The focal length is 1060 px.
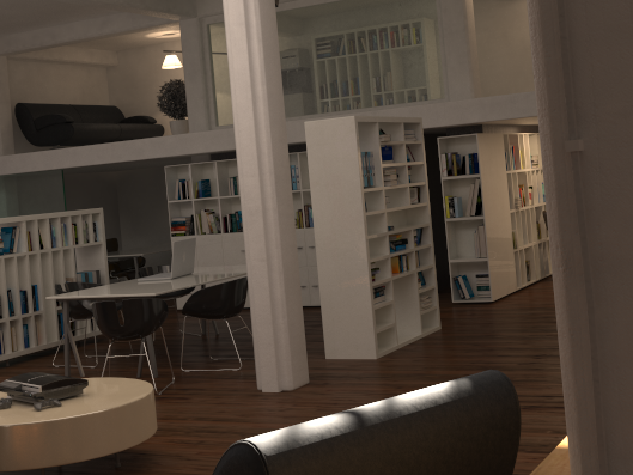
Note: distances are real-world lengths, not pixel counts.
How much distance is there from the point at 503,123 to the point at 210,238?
5168 mm

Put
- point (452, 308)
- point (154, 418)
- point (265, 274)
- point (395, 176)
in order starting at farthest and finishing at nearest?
1. point (452, 308)
2. point (395, 176)
3. point (265, 274)
4. point (154, 418)

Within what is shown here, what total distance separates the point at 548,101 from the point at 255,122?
25.5 feet

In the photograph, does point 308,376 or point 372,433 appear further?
point 308,376

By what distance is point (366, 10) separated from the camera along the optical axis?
1677cm

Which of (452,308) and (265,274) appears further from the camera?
(452,308)

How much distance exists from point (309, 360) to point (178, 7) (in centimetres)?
783

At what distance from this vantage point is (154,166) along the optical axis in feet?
75.8

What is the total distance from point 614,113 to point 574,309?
501 mm

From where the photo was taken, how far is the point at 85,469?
8121 millimetres

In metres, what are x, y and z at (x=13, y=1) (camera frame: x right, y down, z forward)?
(-4.88, -3.79, 16.76)

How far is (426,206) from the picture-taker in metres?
13.5

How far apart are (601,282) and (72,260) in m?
12.7

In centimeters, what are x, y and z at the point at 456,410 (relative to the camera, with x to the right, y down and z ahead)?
(57, 71, 442)

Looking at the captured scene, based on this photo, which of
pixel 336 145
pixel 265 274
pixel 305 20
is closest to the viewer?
pixel 265 274

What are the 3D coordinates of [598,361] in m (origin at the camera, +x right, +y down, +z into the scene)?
(0.70, 0.31, 2.67)

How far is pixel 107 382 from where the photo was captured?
8.53 meters

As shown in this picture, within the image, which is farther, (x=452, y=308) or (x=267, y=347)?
(x=452, y=308)

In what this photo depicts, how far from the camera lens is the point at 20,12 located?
17763 millimetres

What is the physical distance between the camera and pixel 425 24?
1635 cm

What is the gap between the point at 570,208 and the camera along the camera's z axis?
8.83 ft

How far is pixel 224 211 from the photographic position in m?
17.7

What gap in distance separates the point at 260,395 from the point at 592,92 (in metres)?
8.07
